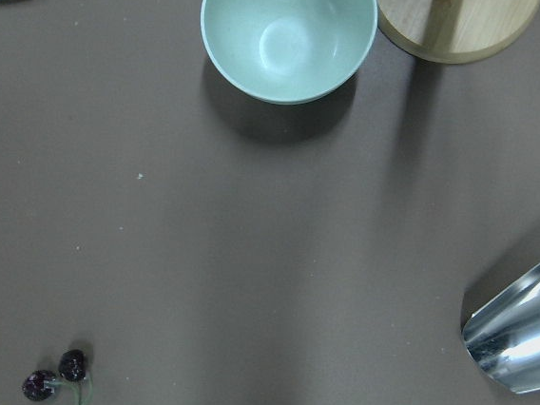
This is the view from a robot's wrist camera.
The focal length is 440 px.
distance the metal scoop at (528,331) to the point at (273,332):
20.4 cm.
distance the point at (241,110) to the point at (185,238):
12.3 cm.
distance the point at (336,76) to the point at (84,250):
26.4 cm.
distance the point at (510,33) to the point at (257,325):
32.8 cm.
the metal scoop at (528,331) distance from lens:
34.6 cm.
the point at (510,33) z-depth:
36.8 cm.
